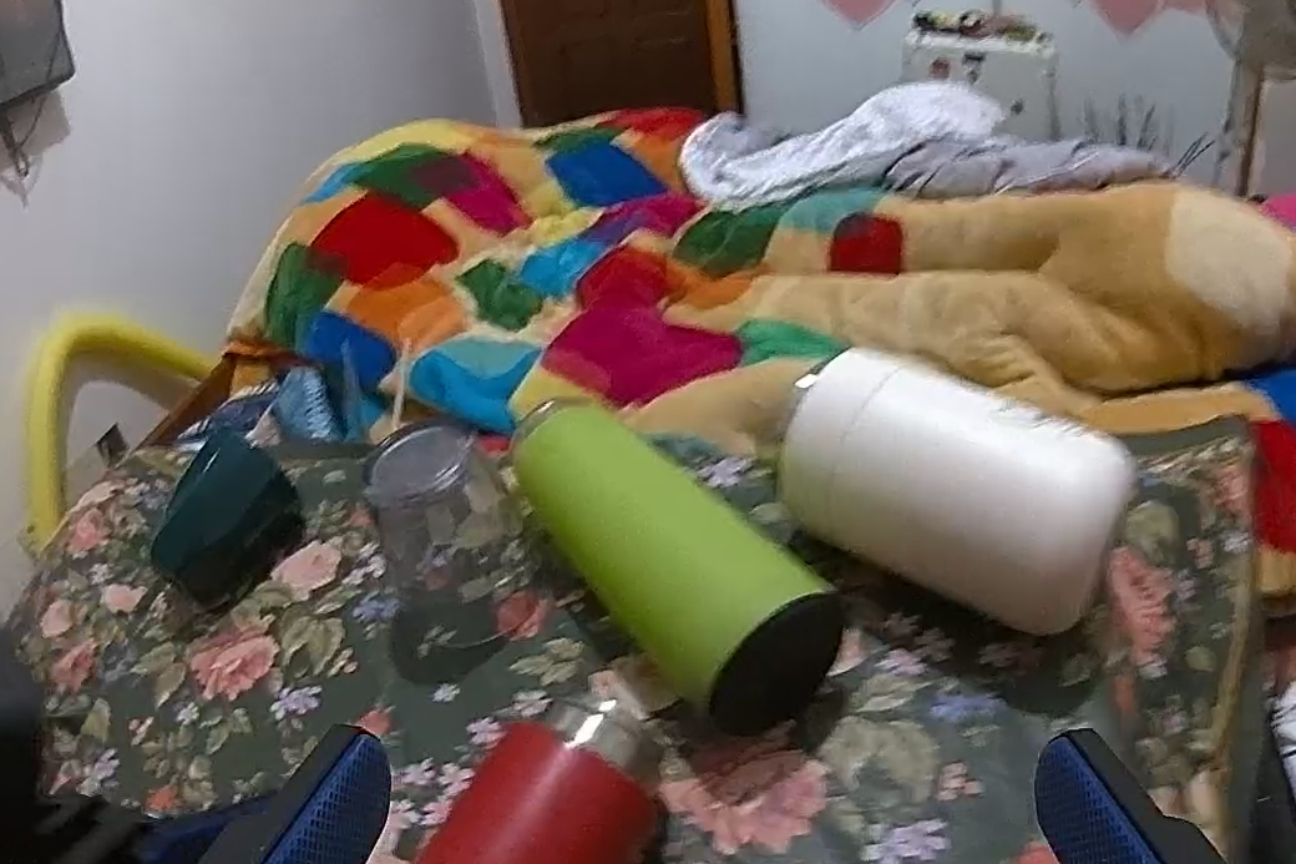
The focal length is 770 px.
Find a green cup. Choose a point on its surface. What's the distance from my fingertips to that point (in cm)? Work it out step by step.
Where the fingertips would meet: at (710, 734), depth ~ 12.9 cm
Green cup: at (739, 628), depth ~ 25.1 cm
Forward = object depth - fingertip depth = 25.1 - 12.9 = 12.2 cm
Right of the fingertips ~ 1.1 cm
Down from the fingertips ~ -0.1 cm
Straight-line distance = sqrt(forward**2 + right**2 + down**2) = sqrt(12.2**2 + 1.1**2 + (-0.1)**2) = 12.2 cm
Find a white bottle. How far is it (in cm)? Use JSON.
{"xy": [988, 499], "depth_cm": 26.6}
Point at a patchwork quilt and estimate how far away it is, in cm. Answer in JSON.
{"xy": [476, 273], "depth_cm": 80.2}
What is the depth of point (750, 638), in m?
0.251
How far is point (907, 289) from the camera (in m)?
0.655
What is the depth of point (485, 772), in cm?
23.1
